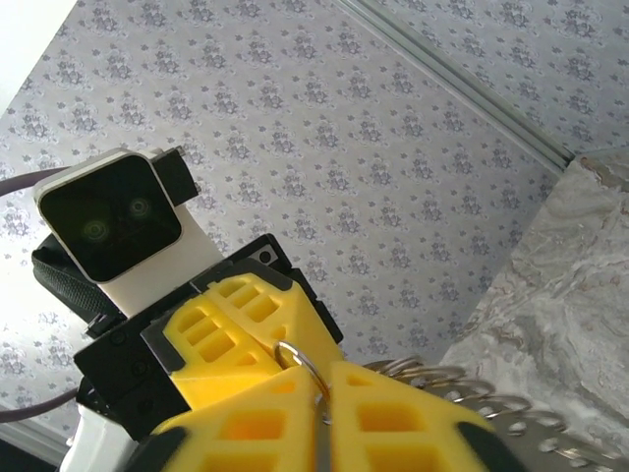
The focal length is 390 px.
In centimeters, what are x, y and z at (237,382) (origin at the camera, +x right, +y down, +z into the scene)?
(-2.2, 4.0, 10.6)

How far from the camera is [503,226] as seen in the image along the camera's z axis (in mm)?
807

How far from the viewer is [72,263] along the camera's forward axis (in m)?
0.216

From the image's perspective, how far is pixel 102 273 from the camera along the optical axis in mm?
151

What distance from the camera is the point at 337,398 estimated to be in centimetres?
7.3

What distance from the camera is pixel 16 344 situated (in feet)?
2.365

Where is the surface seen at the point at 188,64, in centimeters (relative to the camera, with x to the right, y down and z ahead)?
(-24.0, -32.3, 71.7)

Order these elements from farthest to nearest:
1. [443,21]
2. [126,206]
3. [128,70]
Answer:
[128,70]
[443,21]
[126,206]

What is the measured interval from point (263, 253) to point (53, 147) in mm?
702

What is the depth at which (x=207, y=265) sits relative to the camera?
0.597 feet

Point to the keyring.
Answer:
[302, 359]

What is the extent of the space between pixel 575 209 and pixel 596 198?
0.035 meters

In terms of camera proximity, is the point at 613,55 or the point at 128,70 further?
the point at 128,70

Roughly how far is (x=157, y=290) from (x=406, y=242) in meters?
0.669

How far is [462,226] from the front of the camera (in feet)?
2.615

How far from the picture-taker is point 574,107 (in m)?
0.653

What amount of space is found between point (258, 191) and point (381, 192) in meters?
0.245

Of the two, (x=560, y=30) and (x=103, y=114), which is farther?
(x=103, y=114)
